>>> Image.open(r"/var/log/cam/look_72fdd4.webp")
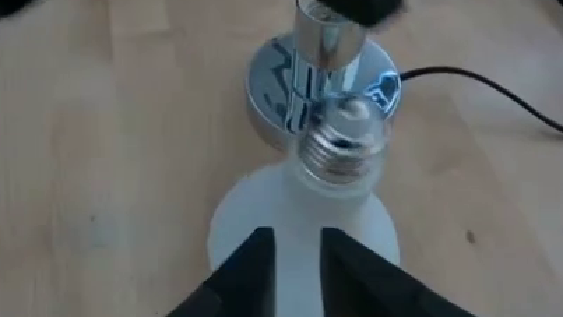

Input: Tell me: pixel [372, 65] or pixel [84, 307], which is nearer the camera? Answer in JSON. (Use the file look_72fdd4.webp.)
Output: {"result": "pixel [84, 307]"}
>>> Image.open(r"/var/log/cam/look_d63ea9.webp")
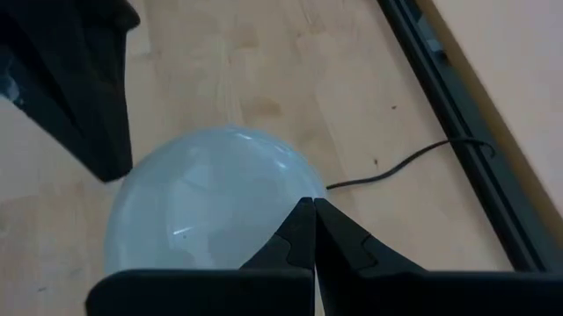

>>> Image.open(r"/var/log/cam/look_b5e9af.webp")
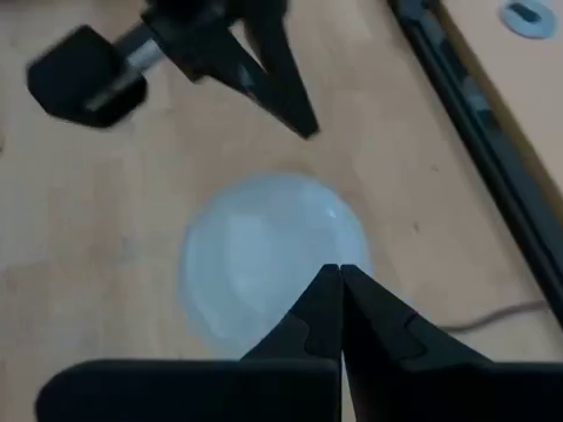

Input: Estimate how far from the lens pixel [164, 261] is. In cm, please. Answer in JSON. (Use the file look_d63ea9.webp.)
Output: {"result_cm": 11.3}
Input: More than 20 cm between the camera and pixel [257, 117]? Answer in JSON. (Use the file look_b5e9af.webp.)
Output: {"result": true}
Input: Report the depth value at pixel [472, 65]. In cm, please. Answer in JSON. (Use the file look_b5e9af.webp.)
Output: {"result_cm": 45.4}
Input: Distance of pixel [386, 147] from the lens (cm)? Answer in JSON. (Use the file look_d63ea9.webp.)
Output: {"result_cm": 30.8}
